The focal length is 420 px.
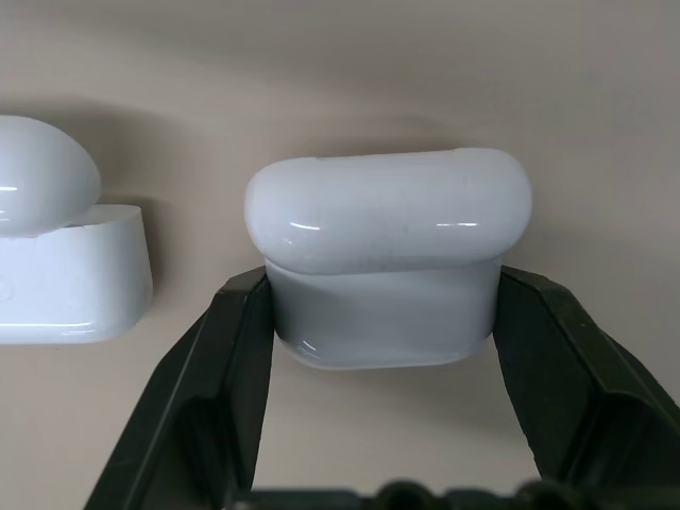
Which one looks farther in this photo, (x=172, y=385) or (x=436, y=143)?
(x=436, y=143)

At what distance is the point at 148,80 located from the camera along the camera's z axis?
8.3cm

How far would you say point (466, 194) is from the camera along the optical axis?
72 millimetres

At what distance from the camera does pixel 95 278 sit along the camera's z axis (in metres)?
0.082

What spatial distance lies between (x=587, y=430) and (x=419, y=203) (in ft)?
0.145

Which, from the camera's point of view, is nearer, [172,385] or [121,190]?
[172,385]

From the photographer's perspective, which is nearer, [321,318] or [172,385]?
[172,385]

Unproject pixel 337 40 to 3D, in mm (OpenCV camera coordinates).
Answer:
(-1, -43, 81)

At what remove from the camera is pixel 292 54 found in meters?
0.082

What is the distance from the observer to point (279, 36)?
0.266ft

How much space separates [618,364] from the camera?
6.4cm

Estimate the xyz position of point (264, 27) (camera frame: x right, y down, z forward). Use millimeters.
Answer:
(-15, -45, 80)

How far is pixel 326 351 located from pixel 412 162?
0.142 ft

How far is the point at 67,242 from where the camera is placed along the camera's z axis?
0.259 ft

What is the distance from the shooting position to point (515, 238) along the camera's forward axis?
0.247 feet

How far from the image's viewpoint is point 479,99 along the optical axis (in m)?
0.084

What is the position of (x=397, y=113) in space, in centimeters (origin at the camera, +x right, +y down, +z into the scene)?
(1.2, -3.0, 8.6)

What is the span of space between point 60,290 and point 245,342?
4.1cm

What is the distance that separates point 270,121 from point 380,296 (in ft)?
0.140

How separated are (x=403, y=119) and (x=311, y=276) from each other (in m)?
0.037
